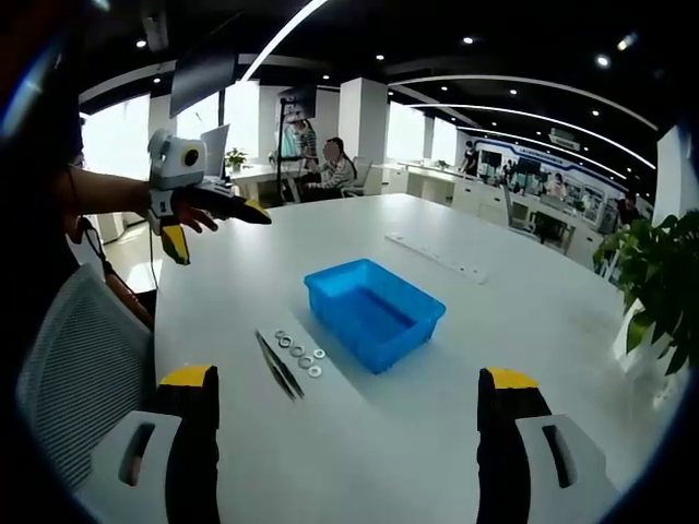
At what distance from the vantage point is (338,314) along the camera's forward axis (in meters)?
0.273

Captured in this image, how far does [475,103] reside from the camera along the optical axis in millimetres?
3690

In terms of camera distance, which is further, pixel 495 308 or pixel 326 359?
pixel 495 308

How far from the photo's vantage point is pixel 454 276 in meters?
0.457

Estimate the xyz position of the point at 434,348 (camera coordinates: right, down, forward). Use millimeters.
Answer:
(112, 110, 282)

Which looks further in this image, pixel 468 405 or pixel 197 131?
pixel 197 131

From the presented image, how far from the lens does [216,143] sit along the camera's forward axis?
728 millimetres

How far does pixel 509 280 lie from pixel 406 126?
5.395m

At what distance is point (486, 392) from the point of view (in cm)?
8.0

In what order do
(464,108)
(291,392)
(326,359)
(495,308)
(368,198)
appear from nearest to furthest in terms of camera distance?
1. (291,392)
2. (326,359)
3. (495,308)
4. (368,198)
5. (464,108)

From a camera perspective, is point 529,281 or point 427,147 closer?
point 529,281

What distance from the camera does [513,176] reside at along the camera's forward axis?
362.9 cm

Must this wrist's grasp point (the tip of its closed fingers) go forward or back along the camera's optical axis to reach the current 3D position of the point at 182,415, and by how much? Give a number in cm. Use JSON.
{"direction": "back", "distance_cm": 7.2}

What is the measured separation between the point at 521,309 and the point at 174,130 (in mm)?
4709

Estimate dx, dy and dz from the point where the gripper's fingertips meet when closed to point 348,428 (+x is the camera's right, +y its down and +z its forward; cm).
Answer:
(-0.6, 9.5, 5.8)

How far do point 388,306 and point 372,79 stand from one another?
184.00 inches

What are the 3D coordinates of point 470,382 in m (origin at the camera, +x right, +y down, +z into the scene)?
(0.145, 0.141, 0.228)

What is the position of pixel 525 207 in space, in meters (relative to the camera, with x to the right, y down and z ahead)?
(2.293, -0.773, 2.317)

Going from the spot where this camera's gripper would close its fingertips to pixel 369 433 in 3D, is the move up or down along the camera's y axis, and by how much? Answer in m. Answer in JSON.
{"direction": "down", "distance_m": 0.098}

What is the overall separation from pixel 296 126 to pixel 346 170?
0.710 meters

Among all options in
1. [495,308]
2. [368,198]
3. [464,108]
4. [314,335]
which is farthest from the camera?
[464,108]

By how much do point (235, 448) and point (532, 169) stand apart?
211.93 inches

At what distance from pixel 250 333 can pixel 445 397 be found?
26.1 cm

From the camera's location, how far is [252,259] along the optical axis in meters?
0.478

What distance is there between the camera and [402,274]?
1.494 feet

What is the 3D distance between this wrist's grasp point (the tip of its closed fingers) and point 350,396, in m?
0.120

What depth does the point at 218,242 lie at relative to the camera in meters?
0.548
